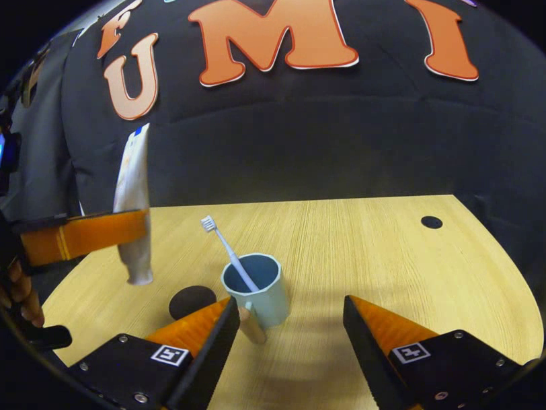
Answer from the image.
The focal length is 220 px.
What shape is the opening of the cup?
The opening of the cup is round.
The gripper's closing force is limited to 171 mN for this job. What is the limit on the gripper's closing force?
The closing force is limited to 171 mN.
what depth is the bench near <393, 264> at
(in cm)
30.6 centimetres, roughly.
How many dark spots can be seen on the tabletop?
Two dark spots.
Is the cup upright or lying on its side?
It is upright.
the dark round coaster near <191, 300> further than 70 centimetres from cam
no
